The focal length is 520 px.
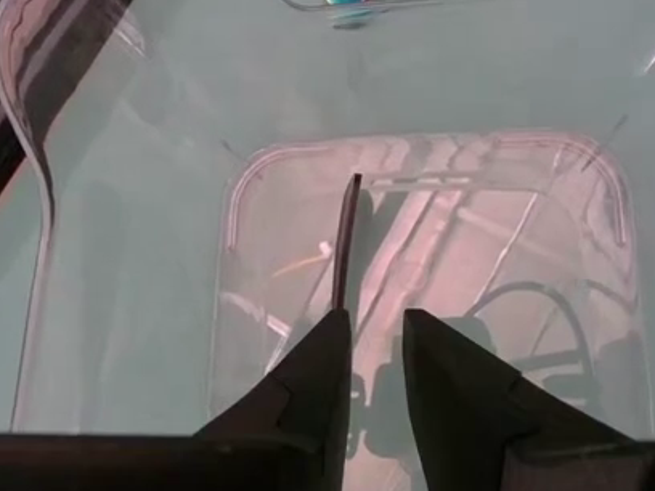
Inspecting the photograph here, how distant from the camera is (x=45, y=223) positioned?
0.219 metres

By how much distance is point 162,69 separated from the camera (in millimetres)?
224

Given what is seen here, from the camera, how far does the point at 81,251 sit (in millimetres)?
214

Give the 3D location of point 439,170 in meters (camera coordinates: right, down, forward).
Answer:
(0.041, -0.027, 0.190)

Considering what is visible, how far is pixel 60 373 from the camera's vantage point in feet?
0.672

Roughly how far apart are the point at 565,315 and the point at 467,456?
118 mm

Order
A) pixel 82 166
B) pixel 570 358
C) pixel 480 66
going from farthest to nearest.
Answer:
pixel 82 166
pixel 480 66
pixel 570 358

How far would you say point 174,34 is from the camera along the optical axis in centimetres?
22.6

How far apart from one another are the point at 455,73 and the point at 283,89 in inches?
2.66

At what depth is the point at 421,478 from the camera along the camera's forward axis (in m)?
0.170

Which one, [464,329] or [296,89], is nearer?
[464,329]

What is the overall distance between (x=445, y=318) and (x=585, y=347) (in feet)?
0.148

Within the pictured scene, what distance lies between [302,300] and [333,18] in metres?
0.116

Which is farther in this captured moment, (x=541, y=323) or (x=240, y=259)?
(x=240, y=259)

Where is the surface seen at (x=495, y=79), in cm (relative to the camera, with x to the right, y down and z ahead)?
(6.2, -6.2, 19.3)

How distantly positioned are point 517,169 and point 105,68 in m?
0.181

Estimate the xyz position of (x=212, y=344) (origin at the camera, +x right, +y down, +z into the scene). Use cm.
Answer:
(-4.3, 3.7, 19.4)

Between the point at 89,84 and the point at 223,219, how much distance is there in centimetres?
9.4

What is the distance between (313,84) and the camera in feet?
0.681

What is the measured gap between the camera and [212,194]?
0.207 m

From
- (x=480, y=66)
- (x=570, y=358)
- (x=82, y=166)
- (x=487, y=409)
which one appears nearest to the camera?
(x=487, y=409)

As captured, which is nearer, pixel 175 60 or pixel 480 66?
pixel 480 66

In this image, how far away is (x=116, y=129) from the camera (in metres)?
0.222
